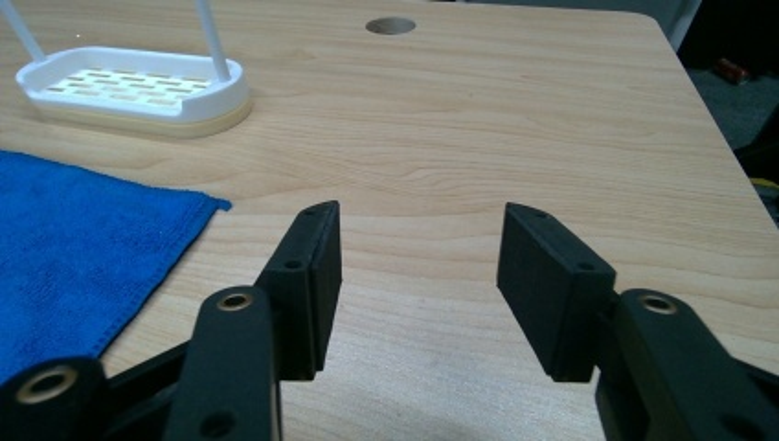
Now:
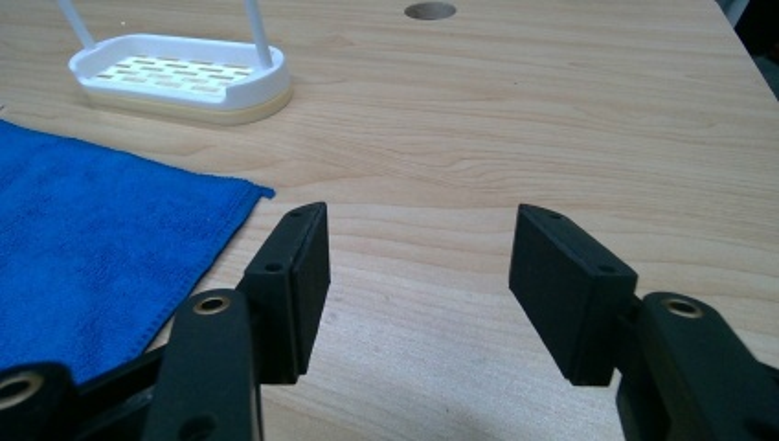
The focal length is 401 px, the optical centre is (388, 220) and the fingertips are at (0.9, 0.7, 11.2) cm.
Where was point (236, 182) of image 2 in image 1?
[191, 195]
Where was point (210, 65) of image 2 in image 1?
[167, 78]
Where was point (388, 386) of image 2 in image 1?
[341, 393]
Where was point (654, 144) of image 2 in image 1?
[599, 151]
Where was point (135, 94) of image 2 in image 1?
[87, 107]
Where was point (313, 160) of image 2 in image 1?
[271, 172]
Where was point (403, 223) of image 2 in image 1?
[359, 232]
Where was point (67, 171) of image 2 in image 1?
[11, 187]
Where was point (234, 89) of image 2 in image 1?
[191, 101]
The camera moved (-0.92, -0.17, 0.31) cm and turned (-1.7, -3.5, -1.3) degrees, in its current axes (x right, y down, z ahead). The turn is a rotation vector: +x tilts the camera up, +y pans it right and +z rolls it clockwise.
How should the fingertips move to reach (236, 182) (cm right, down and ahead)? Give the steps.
In image 1: (191, 195)
Lens distortion: small
With the camera's turn undone = (191, 195) rotated by (1.7, 3.5, 1.3) degrees = (221, 180)
Parallax in x = 221 - 236 = -15 px
Pixels from centre = 221 - 388 = -167 px
Depth = (focal length × move right - pixels from centre × move ahead) / parallax = (401 × (-0.92) - (-167) × 0.31) / (-15) = (-368.92 - (-51.77)) / (-15) = -317.15 / (-15) = 21.1 cm
Right of the camera = (x - centre x) × depth / focal length = (236 - 388) × 21.1 / 401 = -8.0 cm
Down from the camera = (y - centre y) × depth / focal length = (182 - 220) × 21.1 / 401 = -2.0 cm
From the fingertips = (right, down, depth) - fingertips = (-8.0, -2.0, 21.1) - (0.9, 0.7, 11.2) = (-8.9, -2.7, 9.9) cm
If I closed now, would that point be between the fingertips? no
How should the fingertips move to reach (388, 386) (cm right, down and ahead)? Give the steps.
In image 1: (341, 393)
Lens distortion: small
With the camera's turn undone = (341, 393) rotated by (1.7, 3.5, 1.3) degrees = (362, 377)
Parallax in x = 362 - 388 = -26 px
Pixels from centre = 362 - 388 = -26 px
Depth = (focal length × move right - pixels from centre × move ahead) / parallax = (401 × (-0.92) - (-26) × 0.31) / (-26) = (-368.92 - (-8.06)) / (-26) = -360.86 / (-26) = 13.9 cm
Right of the camera = (x - centre x) × depth / focal length = (388 - 388) × 13.9 / 401 = 0.0 cm
Down from the camera = (y - centre y) × depth / focal length = (386 - 220) × 13.9 / 401 = 5.8 cm
From the fingertips = (right, down, depth) - fingertips = (0.0, 5.8, 13.9) - (0.9, 0.7, 11.2) = (-0.9, 5.1, 2.7) cm
If I closed now, would that point be between the fingertips? no
